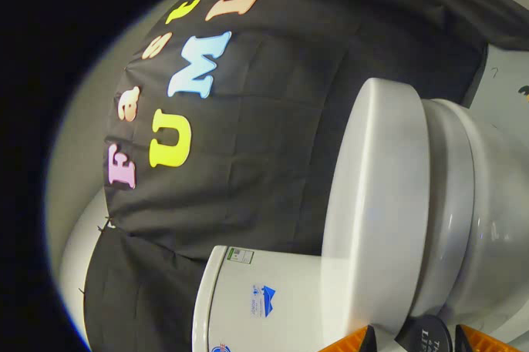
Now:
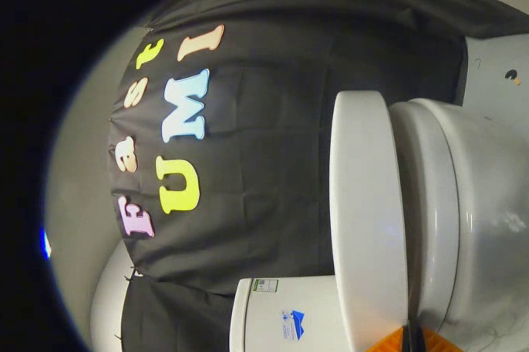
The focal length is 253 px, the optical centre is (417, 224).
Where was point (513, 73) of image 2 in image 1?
[527, 89]
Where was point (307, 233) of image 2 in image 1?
[286, 209]
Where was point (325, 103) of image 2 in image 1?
[336, 83]
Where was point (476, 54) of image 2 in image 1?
[495, 63]
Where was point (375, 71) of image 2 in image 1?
[392, 61]
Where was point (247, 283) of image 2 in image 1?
[221, 251]
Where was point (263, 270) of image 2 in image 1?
[236, 239]
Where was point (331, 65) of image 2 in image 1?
[350, 47]
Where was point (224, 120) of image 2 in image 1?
[232, 83]
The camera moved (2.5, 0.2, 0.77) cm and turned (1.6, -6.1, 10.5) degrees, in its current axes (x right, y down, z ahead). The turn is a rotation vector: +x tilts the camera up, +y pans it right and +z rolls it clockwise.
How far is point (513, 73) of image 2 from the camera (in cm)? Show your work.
Same point in image 1: (527, 89)
Lens distortion: too large to triangulate
Depth ~ 61.4 cm
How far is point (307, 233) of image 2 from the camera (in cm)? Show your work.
Same point in image 1: (286, 209)
Lens distortion: too large to triangulate
Depth ~ 109.6 cm
